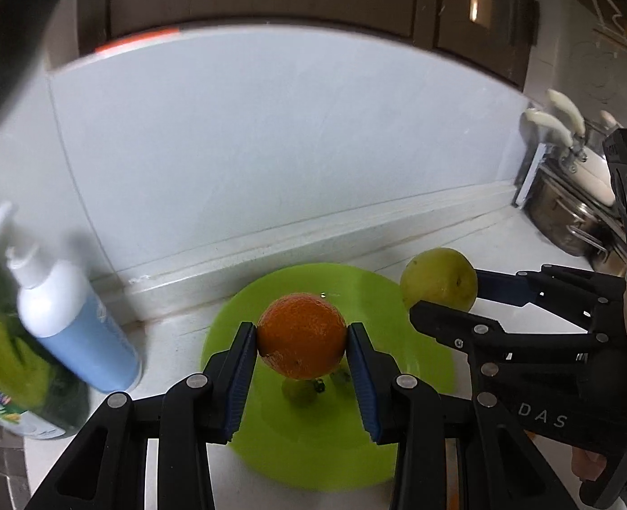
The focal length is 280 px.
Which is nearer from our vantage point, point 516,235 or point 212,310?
point 212,310

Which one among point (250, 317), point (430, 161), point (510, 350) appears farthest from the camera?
point (430, 161)

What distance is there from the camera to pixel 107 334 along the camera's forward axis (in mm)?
151

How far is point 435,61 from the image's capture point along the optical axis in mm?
219

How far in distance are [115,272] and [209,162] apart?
0.14m

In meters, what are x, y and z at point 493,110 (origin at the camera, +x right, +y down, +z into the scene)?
(0.273, -0.217, 0.309)

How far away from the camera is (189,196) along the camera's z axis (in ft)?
0.68

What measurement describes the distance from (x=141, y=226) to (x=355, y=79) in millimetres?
222

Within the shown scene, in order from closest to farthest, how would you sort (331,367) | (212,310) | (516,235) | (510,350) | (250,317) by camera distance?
(510,350) < (331,367) < (250,317) < (212,310) < (516,235)

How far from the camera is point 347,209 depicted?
30.4cm

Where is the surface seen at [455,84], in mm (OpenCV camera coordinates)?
(170, -201, 251)

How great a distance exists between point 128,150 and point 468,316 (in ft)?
0.77

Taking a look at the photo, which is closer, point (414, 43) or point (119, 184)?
point (119, 184)

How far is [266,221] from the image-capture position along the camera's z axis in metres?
0.26

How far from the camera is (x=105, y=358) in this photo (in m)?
0.15

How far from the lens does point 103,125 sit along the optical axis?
13.4 centimetres

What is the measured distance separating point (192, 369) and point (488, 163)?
51.7 cm

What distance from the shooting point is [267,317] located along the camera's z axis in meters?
0.11

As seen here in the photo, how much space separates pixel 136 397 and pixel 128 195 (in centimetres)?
17.4

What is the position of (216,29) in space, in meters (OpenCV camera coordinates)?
(-0.064, -0.156, 0.134)

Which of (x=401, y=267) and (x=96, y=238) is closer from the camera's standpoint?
(x=96, y=238)

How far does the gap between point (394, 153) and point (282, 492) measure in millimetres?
334

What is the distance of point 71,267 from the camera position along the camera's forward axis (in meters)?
0.13
